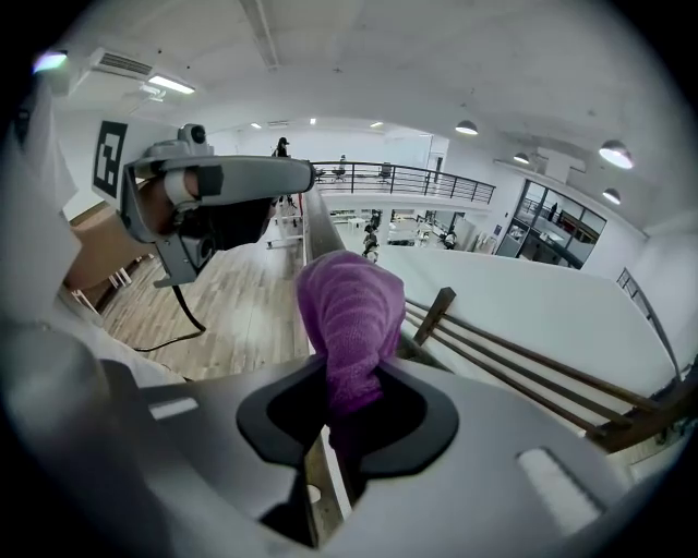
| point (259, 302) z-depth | 1.43 metres |
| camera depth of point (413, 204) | 4.79 metres |
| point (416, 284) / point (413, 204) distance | 3.44 metres |
